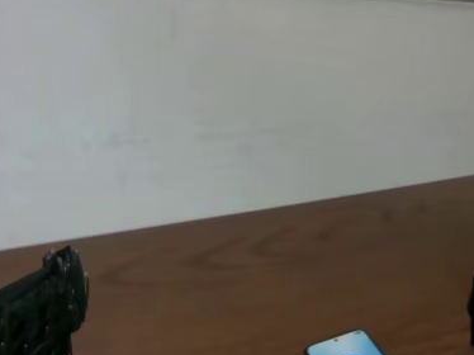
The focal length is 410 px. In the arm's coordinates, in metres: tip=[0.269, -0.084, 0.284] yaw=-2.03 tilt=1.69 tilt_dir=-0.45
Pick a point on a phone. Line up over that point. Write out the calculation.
Phone: at (355, 345)
Where the gripper would land: below the picture
Error right in the picture ≈ 0.107 m
Error up in the picture ≈ 0.262 m
Picture right, in the arm's axes = (cos(yaw), sin(yaw)) = (cos(-2.03), sin(-2.03)) = (-0.443, -0.896)
Picture up, in the arm's axes = (-sin(yaw), cos(yaw)) = (0.896, -0.443)
Move = error right × picture right + error up × picture up = 0.107 × (-0.443, -0.896) + 0.262 × (0.896, -0.443) = (0.187, -0.212) m
New position = tip + move = (0.269, -0.084) + (0.187, -0.212) = (0.456, -0.296) m
Length of the move = √(0.187² + (-0.212)²) = 0.283 m
Already lined up (within 0.02 m)? 0.283 ≥ 0.02, so no
